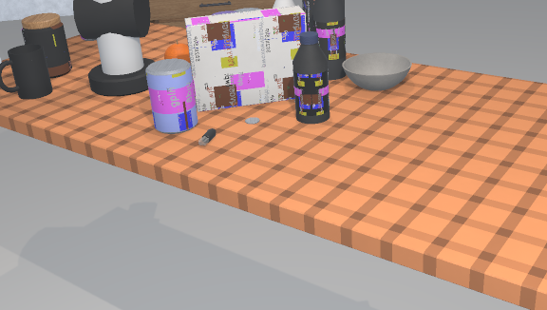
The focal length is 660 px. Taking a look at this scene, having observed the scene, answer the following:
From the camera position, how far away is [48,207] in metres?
2.372

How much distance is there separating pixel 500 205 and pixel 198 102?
0.564 meters

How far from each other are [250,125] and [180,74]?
0.476ft

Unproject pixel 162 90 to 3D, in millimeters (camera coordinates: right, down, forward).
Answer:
(-179, -104, 1062)

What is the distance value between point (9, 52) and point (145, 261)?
0.922 metres

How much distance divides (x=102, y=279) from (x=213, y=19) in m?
1.107

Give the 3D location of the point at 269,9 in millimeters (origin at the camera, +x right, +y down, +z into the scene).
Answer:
(-8, -259, 1166)

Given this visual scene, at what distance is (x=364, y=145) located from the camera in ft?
3.310

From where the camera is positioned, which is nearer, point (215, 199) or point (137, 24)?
point (215, 199)

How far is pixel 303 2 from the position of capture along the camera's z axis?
135.1 cm

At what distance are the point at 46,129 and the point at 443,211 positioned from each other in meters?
0.709

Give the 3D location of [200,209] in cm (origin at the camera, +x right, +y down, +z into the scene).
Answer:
(-25.1, 18.8, 228.3)

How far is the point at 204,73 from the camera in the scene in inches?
45.22

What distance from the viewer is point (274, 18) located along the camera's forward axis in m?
1.127

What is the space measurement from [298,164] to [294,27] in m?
0.293

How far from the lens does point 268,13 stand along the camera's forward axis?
3.750ft

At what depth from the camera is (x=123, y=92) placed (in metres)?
1.271

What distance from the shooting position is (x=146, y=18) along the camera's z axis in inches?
50.79

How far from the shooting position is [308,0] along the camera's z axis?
1295 mm
